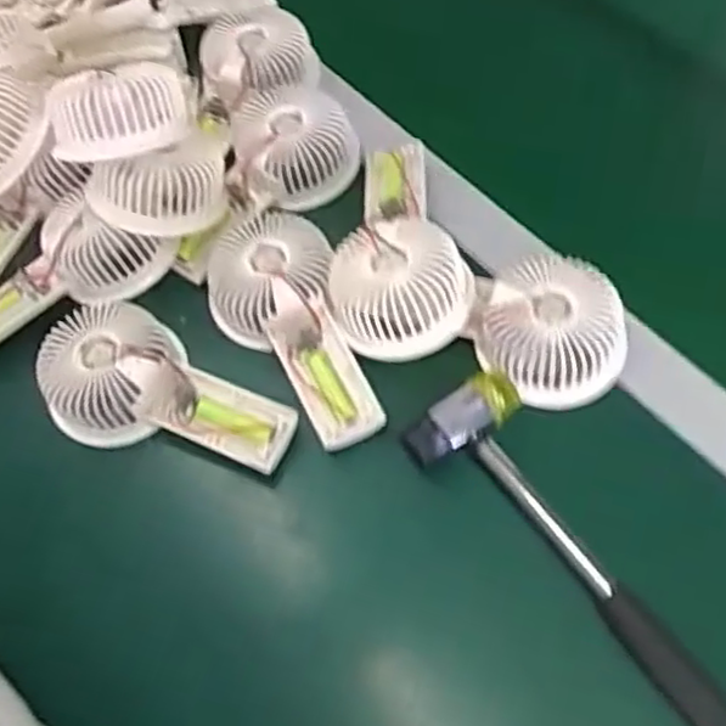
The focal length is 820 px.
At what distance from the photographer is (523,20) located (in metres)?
0.912

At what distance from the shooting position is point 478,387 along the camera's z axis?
48.0 cm

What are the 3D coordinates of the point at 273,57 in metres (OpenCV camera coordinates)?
(-0.066, -0.225, 0.602)

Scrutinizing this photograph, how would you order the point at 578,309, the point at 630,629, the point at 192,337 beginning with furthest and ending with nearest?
the point at 192,337 → the point at 578,309 → the point at 630,629

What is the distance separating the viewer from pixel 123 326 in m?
0.512

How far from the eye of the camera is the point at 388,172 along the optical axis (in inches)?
22.43

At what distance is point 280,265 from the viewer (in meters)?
0.517

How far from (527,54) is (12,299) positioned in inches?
25.48

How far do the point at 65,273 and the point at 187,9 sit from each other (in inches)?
10.62

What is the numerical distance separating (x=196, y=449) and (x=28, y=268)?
174 mm

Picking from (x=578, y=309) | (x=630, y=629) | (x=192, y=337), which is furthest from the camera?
(x=192, y=337)

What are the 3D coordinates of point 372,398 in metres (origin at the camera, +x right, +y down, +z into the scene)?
(0.006, 0.021, 0.487)

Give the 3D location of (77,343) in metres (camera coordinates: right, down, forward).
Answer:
(-0.174, -0.012, 0.497)

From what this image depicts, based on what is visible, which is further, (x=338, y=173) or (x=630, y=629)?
(x=338, y=173)

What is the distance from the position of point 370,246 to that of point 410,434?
0.387ft

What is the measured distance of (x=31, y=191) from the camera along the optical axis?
0.576 meters

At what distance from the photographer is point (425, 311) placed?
48.8cm

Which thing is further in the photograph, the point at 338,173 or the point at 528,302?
the point at 338,173

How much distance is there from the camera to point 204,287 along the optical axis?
0.544 m

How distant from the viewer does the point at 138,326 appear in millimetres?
517

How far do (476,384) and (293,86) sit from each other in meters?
0.259

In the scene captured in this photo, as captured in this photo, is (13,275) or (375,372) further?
(13,275)

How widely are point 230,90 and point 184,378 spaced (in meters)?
0.246
